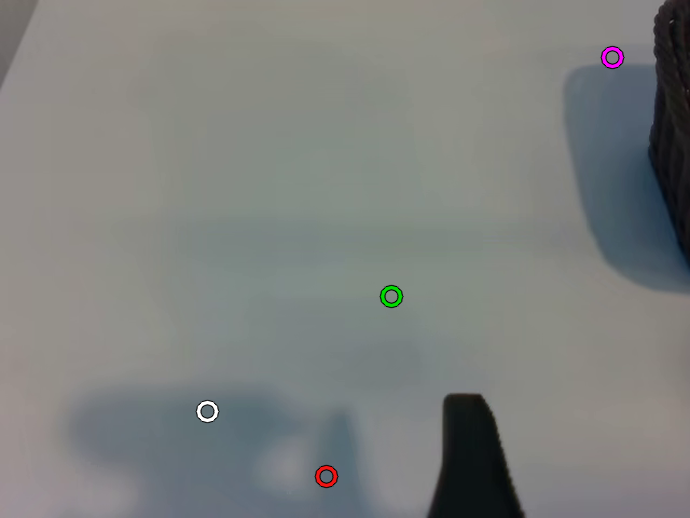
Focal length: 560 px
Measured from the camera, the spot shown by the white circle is 263 mm away.
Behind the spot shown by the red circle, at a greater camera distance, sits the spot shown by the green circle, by 48 mm.
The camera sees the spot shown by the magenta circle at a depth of 403 mm.
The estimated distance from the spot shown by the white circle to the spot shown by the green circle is 108 mm.
